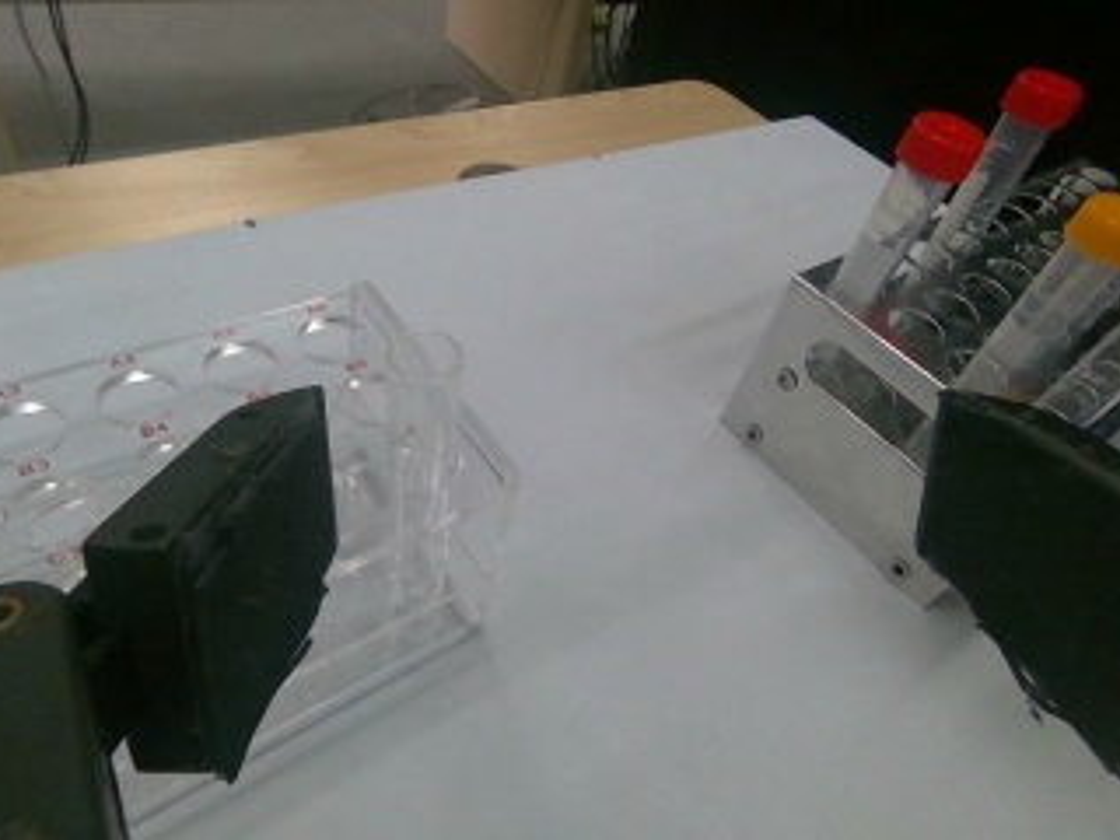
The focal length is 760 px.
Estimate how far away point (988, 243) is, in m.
0.296
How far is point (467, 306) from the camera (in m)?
0.328
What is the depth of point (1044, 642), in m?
0.078
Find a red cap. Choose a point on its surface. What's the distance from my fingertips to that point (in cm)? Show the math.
Where the fingertips would meet: pixel (616, 433), depth ≈ 11.2 cm
Red cap: pixel (943, 141), depth ≈ 20.9 cm
Forward = object depth − fingertip depth = 20.9 − 11.2 = 9.7 cm
Right of the fingertips ≈ 9.9 cm
Down from the fingertips ≈ -7.9 cm
Total distance = √(forward² + right² + down²) = √(9.7² + 9.9² + (-7.9)²) = 16.0 cm
